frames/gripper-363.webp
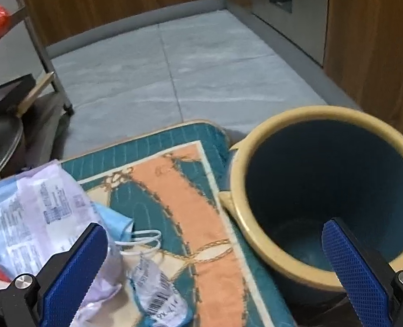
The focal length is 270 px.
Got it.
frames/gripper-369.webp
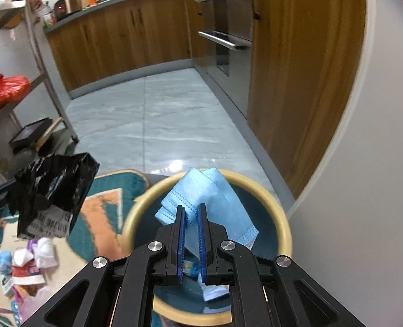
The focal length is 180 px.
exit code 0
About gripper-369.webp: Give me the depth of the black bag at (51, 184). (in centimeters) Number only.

12.9

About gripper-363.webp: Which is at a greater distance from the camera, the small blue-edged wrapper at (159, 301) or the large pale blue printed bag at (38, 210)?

large pale blue printed bag

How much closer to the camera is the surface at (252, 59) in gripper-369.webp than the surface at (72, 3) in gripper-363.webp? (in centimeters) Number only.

74.2

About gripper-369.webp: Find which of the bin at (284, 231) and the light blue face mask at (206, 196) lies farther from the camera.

bin

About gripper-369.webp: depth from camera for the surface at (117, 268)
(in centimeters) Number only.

6.5

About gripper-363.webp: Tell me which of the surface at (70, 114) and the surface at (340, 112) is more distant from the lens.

surface at (70, 114)

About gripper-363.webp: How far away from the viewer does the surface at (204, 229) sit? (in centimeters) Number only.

29.3

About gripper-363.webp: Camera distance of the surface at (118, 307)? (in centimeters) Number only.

24.6

